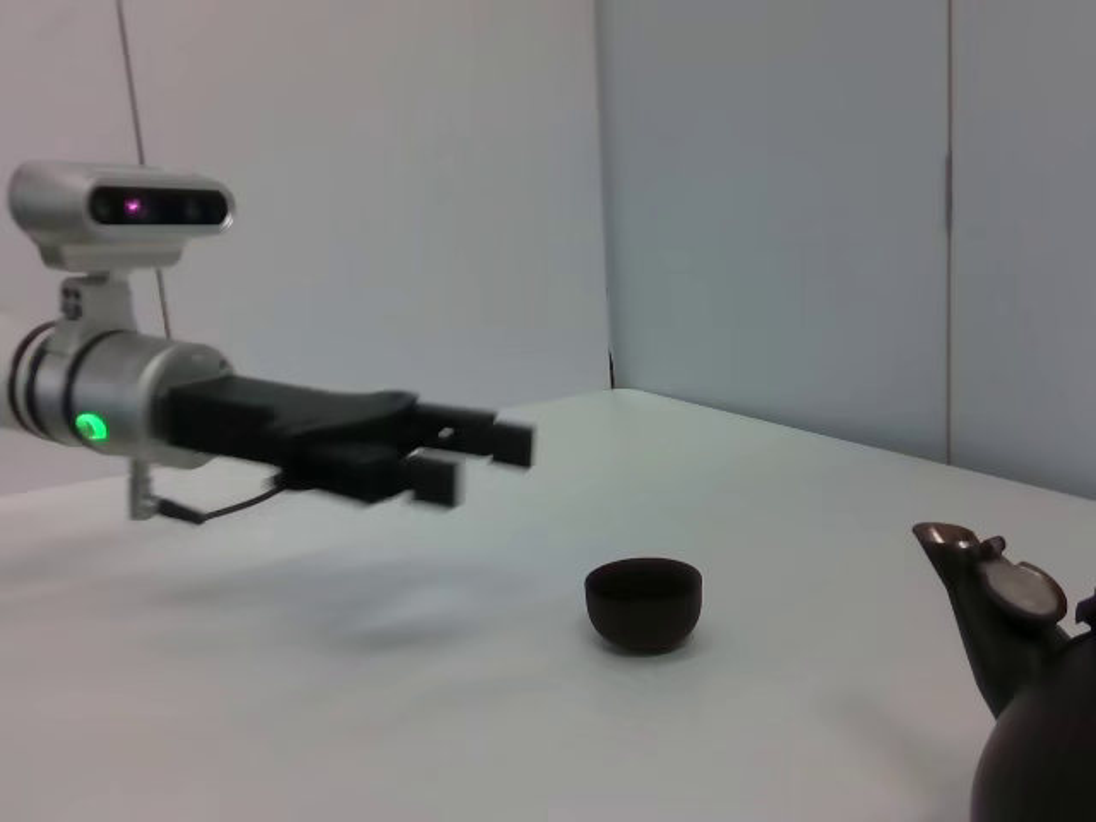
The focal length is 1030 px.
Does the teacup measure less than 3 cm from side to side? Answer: No.
